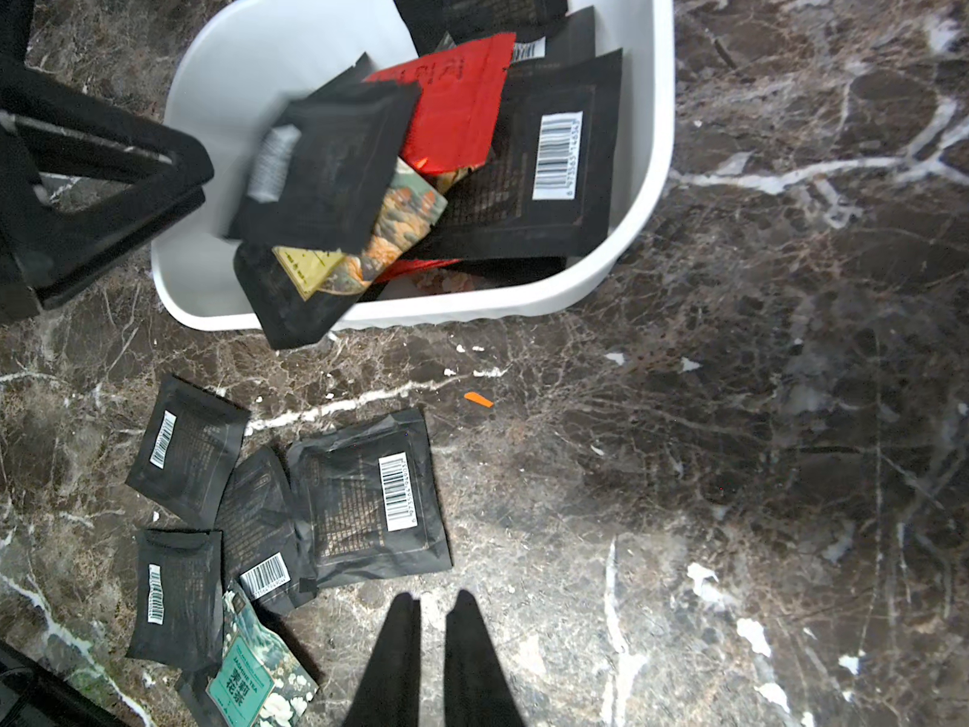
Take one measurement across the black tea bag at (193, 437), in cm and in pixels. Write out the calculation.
Physical size ≈ 7.7 cm
Endpoints: (167, 507), (209, 394)
Apparent size = √((209 - 167)² + (507 - 394)²) = 121 px
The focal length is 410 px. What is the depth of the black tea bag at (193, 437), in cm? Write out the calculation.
Depth = focal length · physical size / apparent size = 410 · 7.7 / 121 = 26.1 cm
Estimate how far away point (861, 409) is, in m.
0.152
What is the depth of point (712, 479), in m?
0.168
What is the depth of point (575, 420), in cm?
19.0
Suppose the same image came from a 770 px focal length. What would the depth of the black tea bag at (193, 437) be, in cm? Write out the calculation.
Depth = focal length · physical size / apparent size = 770 · 7.7 / 121 = 49.0 cm
